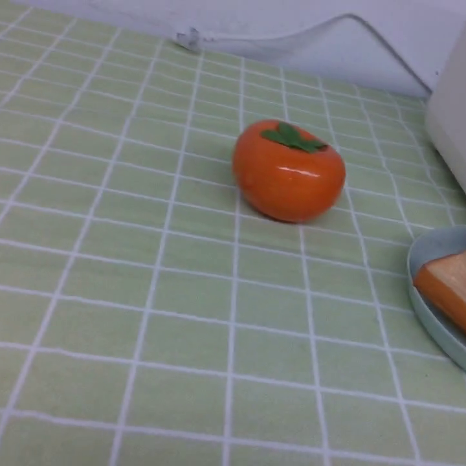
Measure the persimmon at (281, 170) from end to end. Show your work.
True size ≈ 8.1 cm
Opposite edges: (234, 147), (337, 198)
Size in pixels = √((337 - 234)² + (198 - 147)²) = 115 px
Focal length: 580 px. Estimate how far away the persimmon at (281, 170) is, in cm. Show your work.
Distance from the camera = focal length × true size / size in pixels = 580 × 8.1 / 115 = 40.9 cm
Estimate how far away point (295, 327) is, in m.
0.341
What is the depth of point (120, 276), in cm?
33.5
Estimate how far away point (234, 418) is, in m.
0.277
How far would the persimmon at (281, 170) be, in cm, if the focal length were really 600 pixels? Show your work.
Distance from the camera = focal length × true size / size in pixels = 600 × 8.1 / 115 = 42.3 cm
